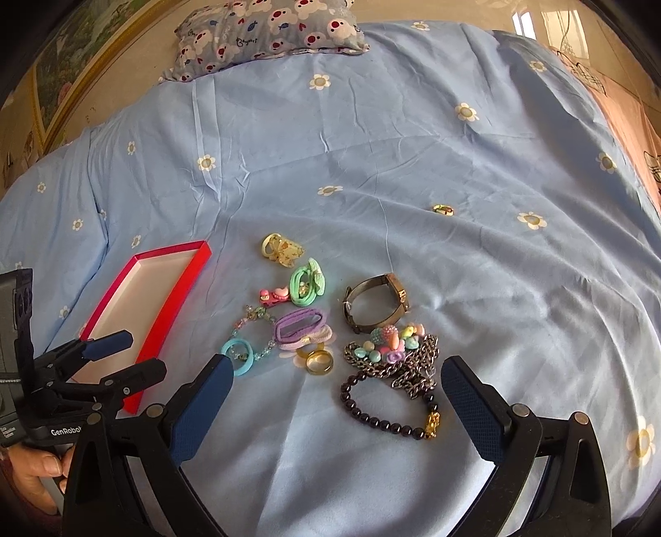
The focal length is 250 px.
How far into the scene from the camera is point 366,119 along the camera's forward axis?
44.9 centimetres

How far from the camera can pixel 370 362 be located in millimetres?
192

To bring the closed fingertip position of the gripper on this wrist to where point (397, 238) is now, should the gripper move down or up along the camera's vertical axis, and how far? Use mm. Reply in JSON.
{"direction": "up", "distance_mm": 88}

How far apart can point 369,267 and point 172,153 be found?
60.4 centimetres

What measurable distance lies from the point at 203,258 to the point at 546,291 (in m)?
0.456

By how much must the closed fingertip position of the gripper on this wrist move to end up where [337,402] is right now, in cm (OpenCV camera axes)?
(0.0, 5.1, 4.4)

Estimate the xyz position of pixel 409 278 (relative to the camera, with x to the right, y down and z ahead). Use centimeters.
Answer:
(7.3, -0.5, 24.7)

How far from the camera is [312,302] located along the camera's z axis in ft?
0.852

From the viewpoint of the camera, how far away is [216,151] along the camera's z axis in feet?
1.654

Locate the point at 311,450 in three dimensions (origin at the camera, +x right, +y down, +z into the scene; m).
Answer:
(-0.016, 0.111, 0.143)

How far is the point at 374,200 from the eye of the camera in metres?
0.360

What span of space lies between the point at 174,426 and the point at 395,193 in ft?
1.312

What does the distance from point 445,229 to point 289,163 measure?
37.5 cm

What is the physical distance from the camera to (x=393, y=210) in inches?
12.95

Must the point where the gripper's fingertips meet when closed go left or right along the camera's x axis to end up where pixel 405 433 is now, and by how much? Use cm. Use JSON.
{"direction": "right", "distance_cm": 4.3}

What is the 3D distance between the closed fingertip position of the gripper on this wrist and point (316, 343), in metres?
0.095

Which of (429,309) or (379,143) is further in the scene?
(379,143)

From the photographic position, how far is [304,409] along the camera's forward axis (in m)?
0.171

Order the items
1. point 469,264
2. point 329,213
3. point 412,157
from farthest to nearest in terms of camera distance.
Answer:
1. point 412,157
2. point 329,213
3. point 469,264

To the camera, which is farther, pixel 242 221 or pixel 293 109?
pixel 293 109

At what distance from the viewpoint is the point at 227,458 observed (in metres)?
0.140

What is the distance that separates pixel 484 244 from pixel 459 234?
1.28 inches

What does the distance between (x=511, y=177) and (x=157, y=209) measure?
2.761ft

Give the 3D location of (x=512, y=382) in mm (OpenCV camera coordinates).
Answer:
(125, 70, 138)

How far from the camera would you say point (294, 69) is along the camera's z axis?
17.07 inches

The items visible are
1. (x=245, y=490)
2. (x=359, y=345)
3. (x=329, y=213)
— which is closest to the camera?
(x=245, y=490)

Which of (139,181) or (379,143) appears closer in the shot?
(379,143)
